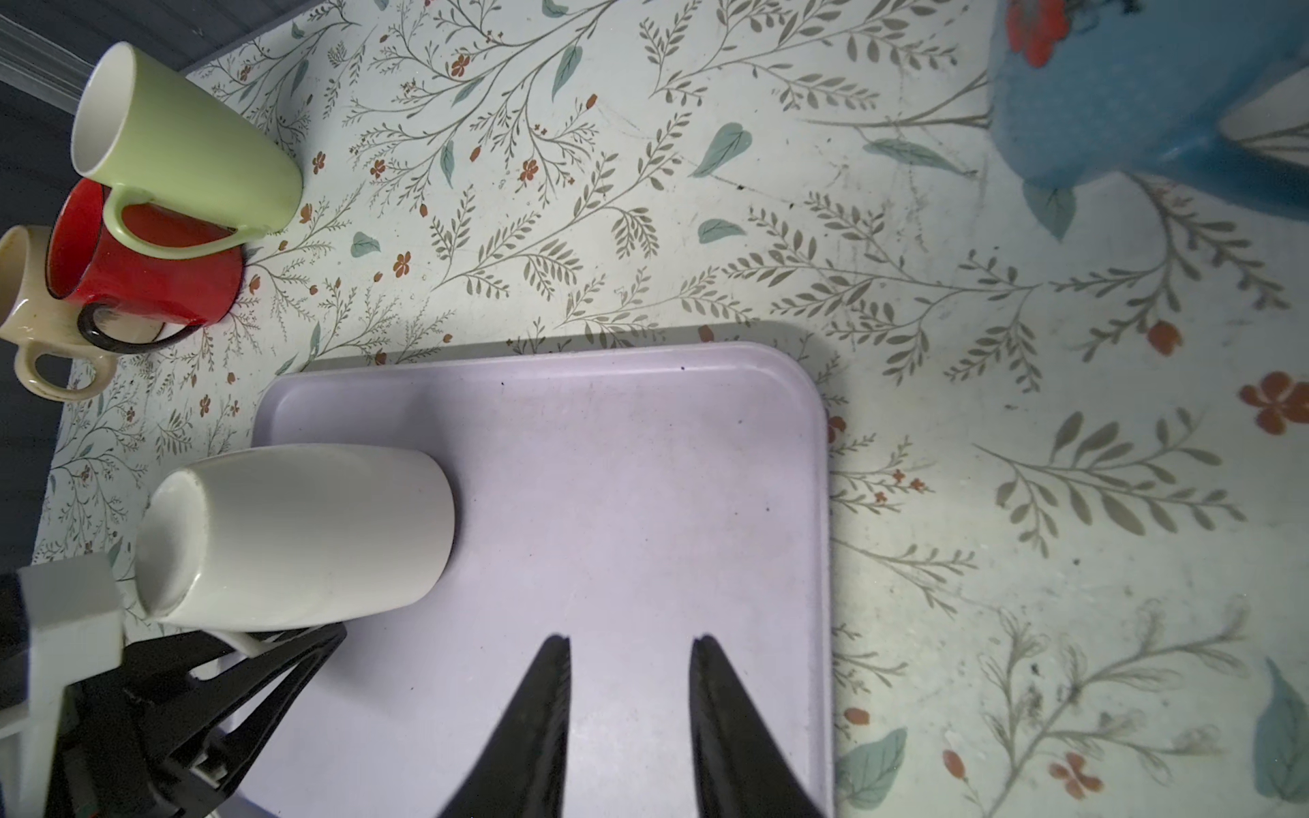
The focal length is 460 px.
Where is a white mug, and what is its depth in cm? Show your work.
Location: (302, 535)
Opposite edges: (270, 447), (315, 625)
Span in pixels = √((315 − 270)² + (625 − 447)²) = 184 px
Actual span ≈ 7.5 cm
Distance from the camera = focal length × actual span / span in pixels = 460 × 7.5 / 184 = 18.8 cm
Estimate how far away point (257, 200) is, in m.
0.34
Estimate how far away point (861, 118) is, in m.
0.20
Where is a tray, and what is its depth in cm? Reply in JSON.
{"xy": [638, 467], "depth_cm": 21.7}
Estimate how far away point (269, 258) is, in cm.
37.5
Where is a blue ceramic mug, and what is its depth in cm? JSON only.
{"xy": [1120, 80], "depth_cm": 11.4}
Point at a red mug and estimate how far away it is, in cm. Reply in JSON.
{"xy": [97, 274], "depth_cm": 31.2}
